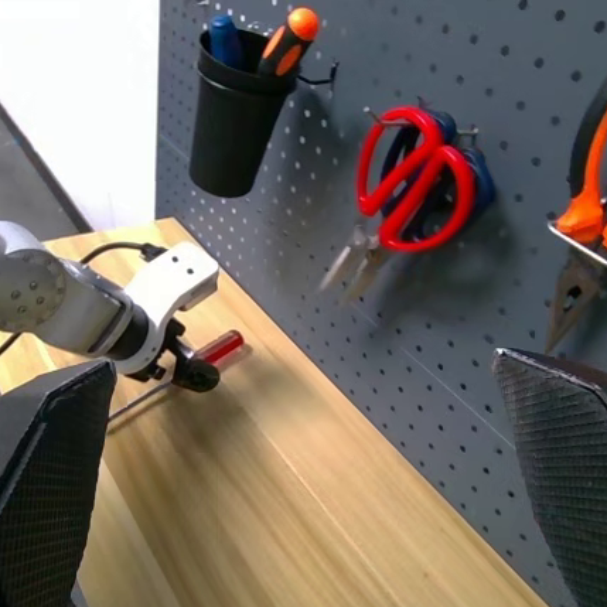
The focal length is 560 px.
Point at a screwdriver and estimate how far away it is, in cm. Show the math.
Position in the image: (296, 34)
Endpoints: (273, 34), (303, 54)
Size in the image = √((303 − 273)² + (54 − 34)²) = 36 px
True size ≈ 2.5 cm
Distance = focal length × true size / size in the image = 560 × 2.5 / 36 = 38.9 cm
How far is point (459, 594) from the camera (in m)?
0.422
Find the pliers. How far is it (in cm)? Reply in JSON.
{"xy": [604, 246], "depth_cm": 29.7}
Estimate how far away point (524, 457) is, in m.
0.094
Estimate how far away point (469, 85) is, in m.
0.361
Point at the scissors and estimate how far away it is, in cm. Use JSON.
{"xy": [412, 187], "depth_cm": 36.5}
